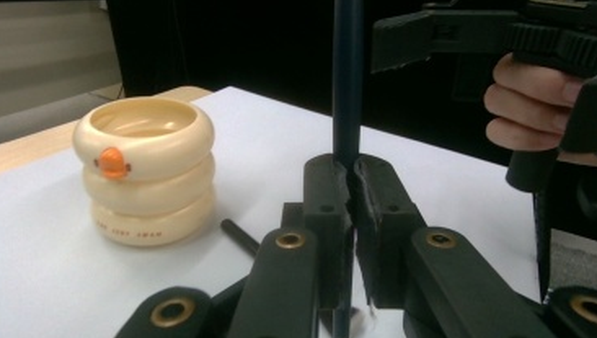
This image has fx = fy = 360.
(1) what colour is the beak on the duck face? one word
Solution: Orange
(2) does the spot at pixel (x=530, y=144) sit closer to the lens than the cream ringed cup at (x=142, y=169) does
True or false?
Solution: true
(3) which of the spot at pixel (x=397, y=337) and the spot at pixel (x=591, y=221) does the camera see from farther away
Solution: Looks like the spot at pixel (x=591, y=221).
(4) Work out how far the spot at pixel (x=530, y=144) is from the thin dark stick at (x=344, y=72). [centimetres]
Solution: It's about 16.8 centimetres.
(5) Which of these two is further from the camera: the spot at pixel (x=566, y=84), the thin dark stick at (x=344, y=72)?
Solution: The spot at pixel (x=566, y=84) is farther.
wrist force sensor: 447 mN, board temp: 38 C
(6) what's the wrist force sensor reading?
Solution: 447 mN
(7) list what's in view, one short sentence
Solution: A ringed cup, thin sticks, a white table surface, black gripper jaws and a hand holding a black device.
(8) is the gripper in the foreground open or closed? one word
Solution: Closed
